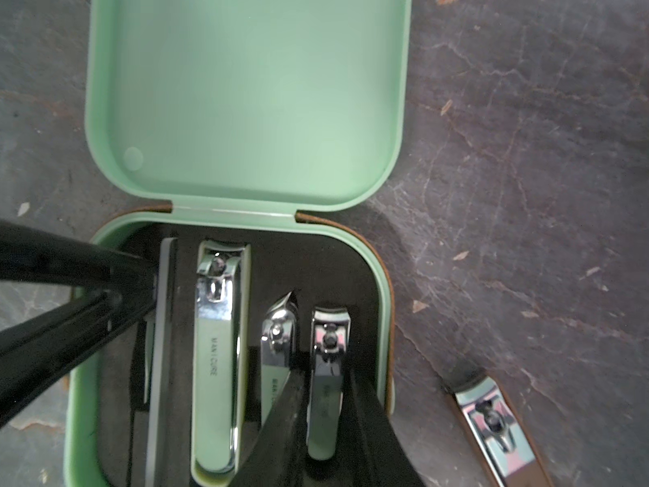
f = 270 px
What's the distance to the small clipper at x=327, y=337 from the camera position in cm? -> About 9.7 centimetres
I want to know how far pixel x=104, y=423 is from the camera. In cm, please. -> About 11.5 centimetres
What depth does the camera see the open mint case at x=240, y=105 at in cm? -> About 10.7 centimetres
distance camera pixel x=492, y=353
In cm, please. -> About 10.7 centimetres
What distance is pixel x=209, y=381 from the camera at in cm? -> About 10.4 centimetres
